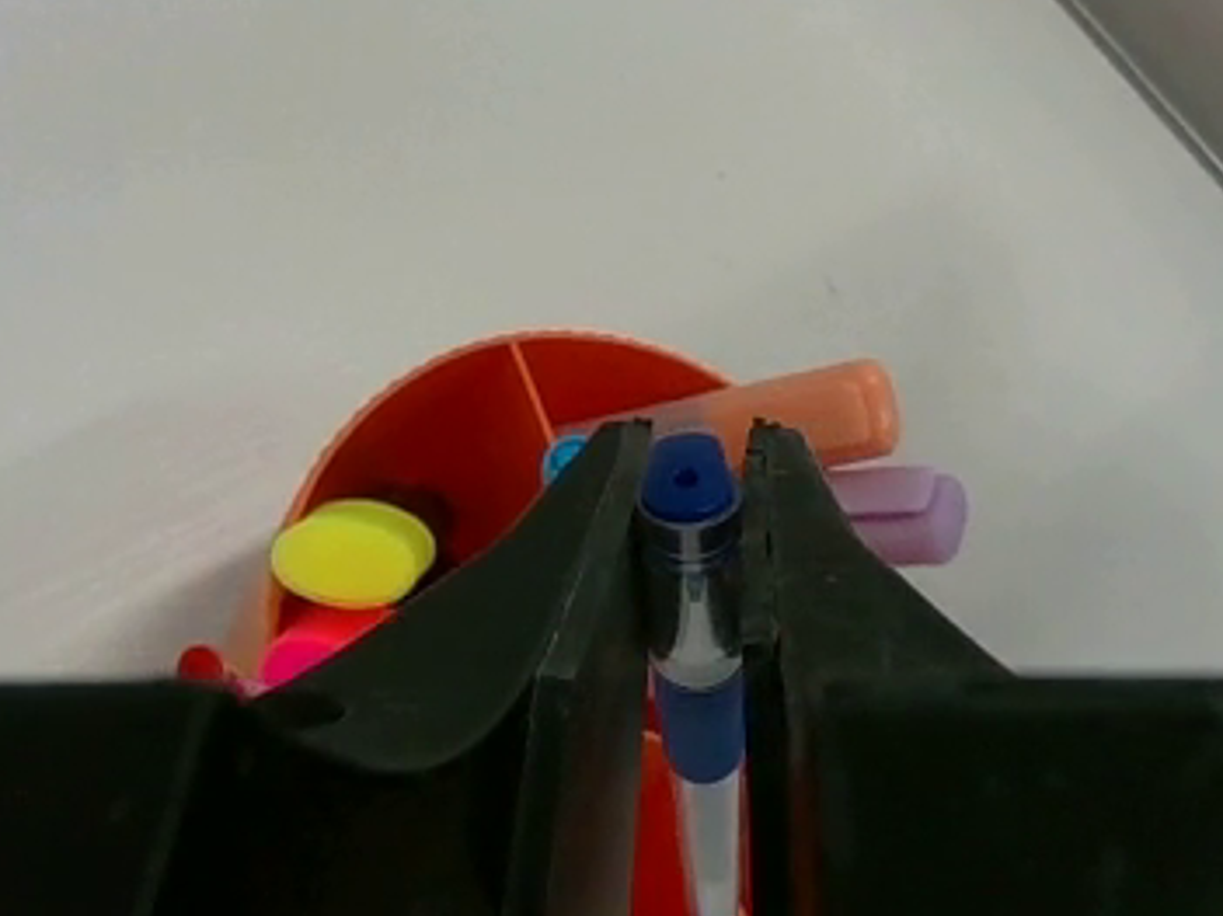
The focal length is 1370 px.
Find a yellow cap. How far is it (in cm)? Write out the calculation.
Position in the image: (357, 552)
Opposite edges: (273, 555), (433, 555)
Apparent size = 433 - 273 = 160 px
True size ~ 3.0 cm
Depth = focal length * true size / apparent size = 1370 * 3.0 / 160 = 25.7 cm
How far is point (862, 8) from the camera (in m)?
0.629
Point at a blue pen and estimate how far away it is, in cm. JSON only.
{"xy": [688, 499], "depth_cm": 12.8}
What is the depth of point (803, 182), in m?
0.543
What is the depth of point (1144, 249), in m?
0.635
